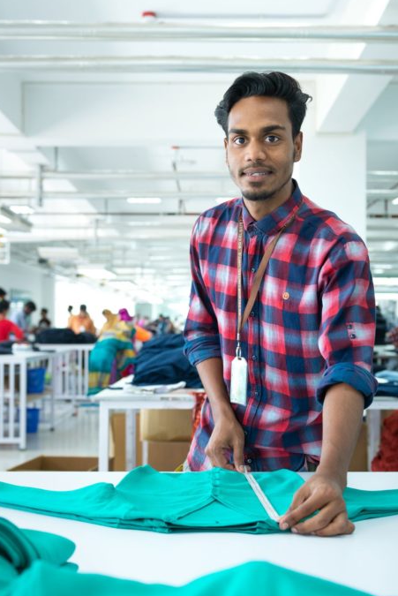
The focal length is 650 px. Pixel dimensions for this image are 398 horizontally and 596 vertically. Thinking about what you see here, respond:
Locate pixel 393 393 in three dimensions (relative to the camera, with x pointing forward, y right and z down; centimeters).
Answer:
(358, 109, 54)

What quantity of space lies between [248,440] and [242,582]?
0.99 metres

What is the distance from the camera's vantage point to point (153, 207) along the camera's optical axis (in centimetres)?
1360

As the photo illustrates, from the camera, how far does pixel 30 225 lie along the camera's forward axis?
1110cm

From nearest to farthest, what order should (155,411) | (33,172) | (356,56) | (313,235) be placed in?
(313,235) < (155,411) < (356,56) < (33,172)

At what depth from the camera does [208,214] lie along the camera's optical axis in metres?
1.77

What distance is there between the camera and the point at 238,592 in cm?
57

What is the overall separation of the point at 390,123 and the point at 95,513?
22.7ft

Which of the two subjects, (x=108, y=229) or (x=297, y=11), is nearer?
(x=297, y=11)

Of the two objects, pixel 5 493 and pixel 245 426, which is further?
pixel 245 426

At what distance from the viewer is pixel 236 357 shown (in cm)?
158

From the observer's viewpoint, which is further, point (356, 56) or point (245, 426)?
point (356, 56)

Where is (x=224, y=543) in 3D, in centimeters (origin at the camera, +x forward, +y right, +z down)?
(96, 4, 37)

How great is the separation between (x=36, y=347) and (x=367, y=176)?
507cm

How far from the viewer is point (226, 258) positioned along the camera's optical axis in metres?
1.68

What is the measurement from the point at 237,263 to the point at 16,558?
1041 millimetres

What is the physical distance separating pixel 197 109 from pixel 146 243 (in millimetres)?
10103

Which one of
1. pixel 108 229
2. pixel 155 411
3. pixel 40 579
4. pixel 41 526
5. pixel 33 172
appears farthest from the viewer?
pixel 108 229

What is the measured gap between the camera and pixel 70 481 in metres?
1.34

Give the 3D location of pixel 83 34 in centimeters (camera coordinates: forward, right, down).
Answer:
(427, -75, -170)

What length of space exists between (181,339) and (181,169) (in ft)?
20.6

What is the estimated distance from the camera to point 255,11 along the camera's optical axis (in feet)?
17.7

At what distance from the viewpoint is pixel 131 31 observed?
4333 millimetres
